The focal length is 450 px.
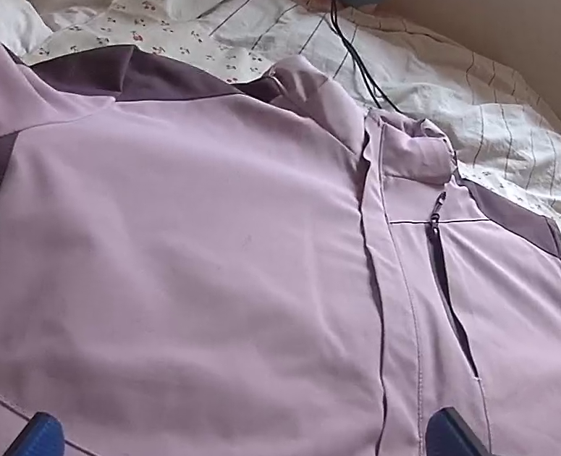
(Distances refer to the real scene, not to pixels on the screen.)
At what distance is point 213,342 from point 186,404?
1.26 inches

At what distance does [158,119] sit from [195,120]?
2.8 centimetres

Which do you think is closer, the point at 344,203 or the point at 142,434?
the point at 142,434

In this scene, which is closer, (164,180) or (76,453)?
(76,453)

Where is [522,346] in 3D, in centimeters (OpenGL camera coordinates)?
(15.0, -6.7, -24.3)

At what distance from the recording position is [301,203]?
0.277 metres

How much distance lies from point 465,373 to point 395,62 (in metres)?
0.577

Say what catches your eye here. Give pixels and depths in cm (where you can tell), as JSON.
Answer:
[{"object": "crumpled white quilt", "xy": [496, 112], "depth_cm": 68.4}, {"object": "large lilac jacket", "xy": [186, 271], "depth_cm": 19.9}, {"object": "black cable", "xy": [334, 21]}]

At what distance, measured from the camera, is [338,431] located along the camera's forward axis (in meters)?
0.172

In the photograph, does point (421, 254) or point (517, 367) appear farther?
point (421, 254)

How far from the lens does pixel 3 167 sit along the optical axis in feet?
0.581

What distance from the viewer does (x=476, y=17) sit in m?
0.819

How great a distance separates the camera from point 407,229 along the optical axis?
11.99 inches

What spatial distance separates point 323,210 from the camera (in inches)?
11.11

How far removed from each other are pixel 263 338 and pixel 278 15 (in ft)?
1.679

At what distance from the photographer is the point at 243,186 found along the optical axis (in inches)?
10.28

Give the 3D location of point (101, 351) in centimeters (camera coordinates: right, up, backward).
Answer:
(-6.7, -4.5, -15.5)

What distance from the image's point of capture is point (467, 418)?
198mm
